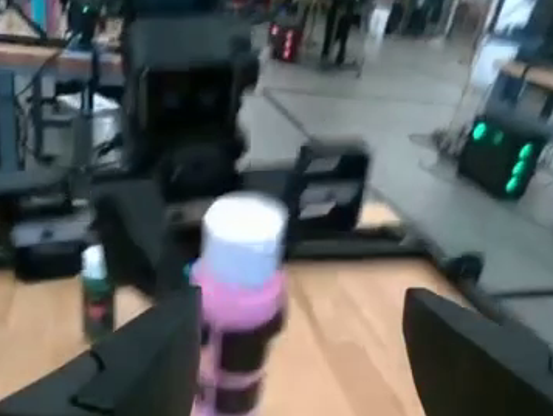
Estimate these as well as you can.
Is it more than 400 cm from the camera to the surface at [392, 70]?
yes

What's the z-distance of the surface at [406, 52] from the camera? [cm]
598.8

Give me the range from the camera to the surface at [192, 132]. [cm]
25.1

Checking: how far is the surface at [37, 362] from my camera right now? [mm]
470

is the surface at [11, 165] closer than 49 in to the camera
no

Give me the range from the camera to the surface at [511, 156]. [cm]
349.5

